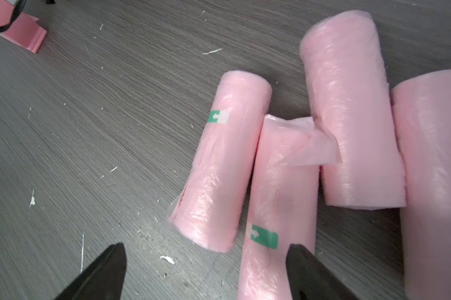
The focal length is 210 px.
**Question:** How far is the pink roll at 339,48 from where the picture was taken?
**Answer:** The camera sees the pink roll at 339,48 at a depth of 6.2 in.

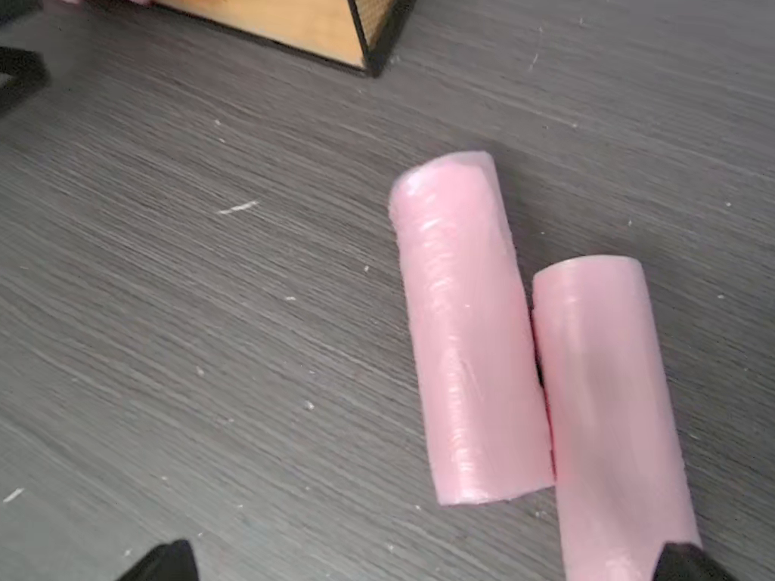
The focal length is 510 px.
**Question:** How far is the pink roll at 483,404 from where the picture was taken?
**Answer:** The camera sees the pink roll at 483,404 at a depth of 7.8 in.

